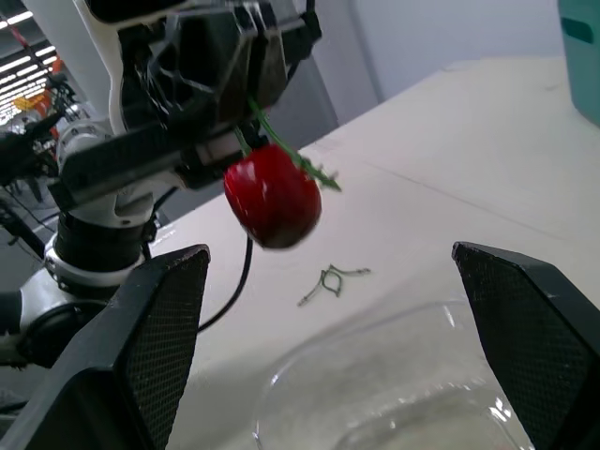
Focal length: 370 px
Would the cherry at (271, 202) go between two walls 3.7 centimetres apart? yep
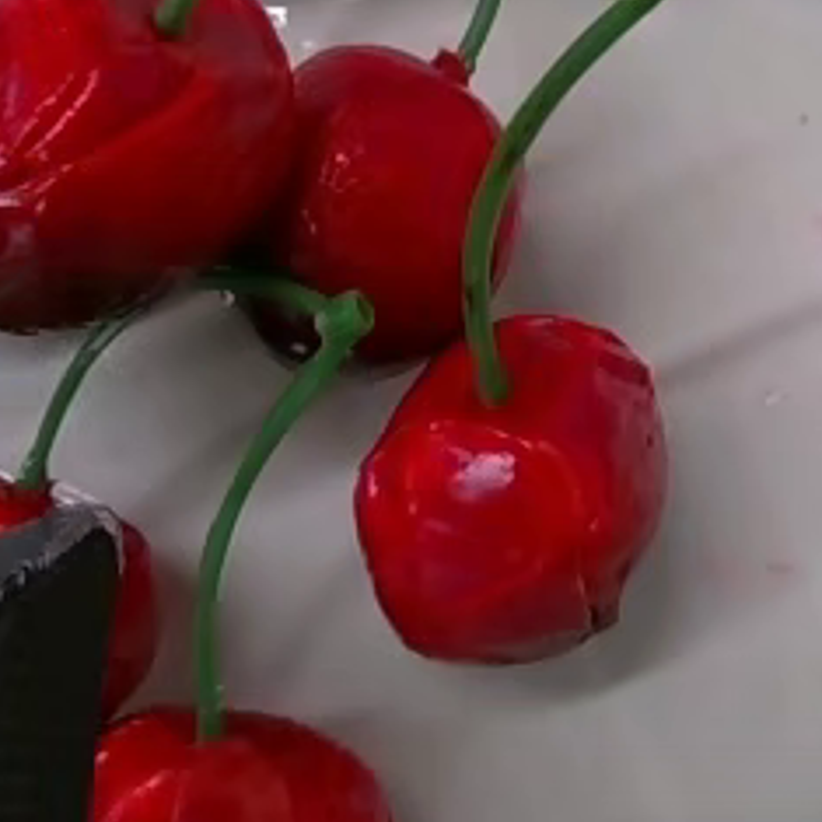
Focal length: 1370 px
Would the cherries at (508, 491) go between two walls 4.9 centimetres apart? yep
